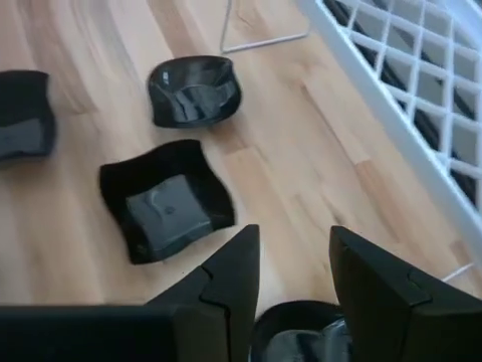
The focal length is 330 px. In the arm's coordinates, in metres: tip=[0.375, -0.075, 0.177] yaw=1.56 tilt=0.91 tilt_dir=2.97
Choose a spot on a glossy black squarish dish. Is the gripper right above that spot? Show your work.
Glossy black squarish dish: pixel (194, 85)
Spot straight below the gripper: (233, 316)
Gap right in the picture ≈ -0.053 m
Gap up in the picture ≈ 0.208 m
Picture right, in the arm's axes = (cos(yaw), sin(yaw)) = (cos(1.56), sin(1.56)) = (0.011, 1.000)
Picture up, in the arm's axes = (-sin(yaw), cos(yaw)) = (-1.000, 0.011)
Move = gap right × picture right + gap up × picture up = -0.053 × (0.011, 1.000) + 0.208 × (-1.000, 0.011) = (-0.209, -0.051) m
New position = tip + move = (0.375, -0.075) + (-0.209, -0.051) = (0.166, -0.126) m
Distance to move = √((-0.209)² + (-0.051)²) = 0.215 m
Lined up (within 0.02 m)? 0.215 ≥ 0.02, so no
